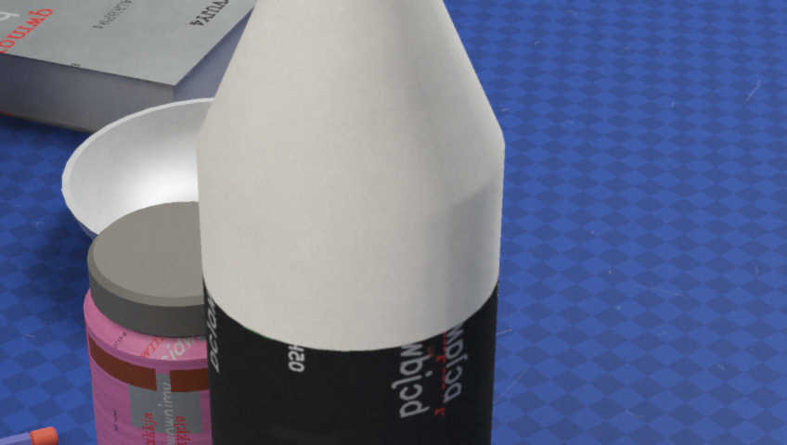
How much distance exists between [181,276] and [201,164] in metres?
0.120

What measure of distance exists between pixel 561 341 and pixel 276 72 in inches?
11.90

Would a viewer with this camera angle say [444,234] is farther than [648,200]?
No

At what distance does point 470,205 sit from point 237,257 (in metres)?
0.057

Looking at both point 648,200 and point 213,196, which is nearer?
point 213,196

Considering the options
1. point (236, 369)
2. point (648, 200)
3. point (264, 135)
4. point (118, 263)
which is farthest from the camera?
point (648, 200)

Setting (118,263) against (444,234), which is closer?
(444,234)

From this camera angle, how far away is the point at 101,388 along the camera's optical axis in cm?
57.5

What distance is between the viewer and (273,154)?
1.382 ft

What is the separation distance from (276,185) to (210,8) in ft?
1.489

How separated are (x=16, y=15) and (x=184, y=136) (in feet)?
0.414

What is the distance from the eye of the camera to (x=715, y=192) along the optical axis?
31.09 inches

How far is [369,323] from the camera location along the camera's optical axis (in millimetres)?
435

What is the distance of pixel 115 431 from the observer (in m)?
0.579

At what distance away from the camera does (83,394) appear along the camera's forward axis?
667 millimetres

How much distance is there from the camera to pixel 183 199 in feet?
2.537

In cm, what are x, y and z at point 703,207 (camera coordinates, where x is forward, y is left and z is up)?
(77.9, -13.2, 0.7)

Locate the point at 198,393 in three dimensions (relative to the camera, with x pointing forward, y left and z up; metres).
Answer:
(0.561, 0.060, -0.052)

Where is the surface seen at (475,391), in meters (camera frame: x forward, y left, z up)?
(0.467, -0.021, -0.043)

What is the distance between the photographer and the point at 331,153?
41.7 centimetres

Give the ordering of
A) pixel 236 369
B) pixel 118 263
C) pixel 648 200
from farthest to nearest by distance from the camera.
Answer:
pixel 648 200, pixel 118 263, pixel 236 369

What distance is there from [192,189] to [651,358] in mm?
213

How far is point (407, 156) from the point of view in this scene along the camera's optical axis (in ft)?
1.378
